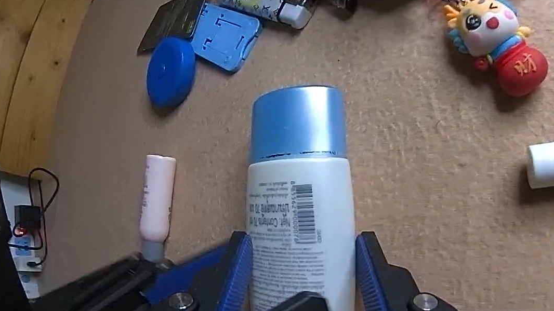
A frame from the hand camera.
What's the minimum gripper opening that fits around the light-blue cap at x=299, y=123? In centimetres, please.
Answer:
3.8 cm
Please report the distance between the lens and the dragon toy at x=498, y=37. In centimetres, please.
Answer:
9.7 cm
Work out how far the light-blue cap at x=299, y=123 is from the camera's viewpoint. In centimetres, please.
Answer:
12.0 cm
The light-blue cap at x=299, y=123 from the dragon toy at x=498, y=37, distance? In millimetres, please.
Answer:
84 mm
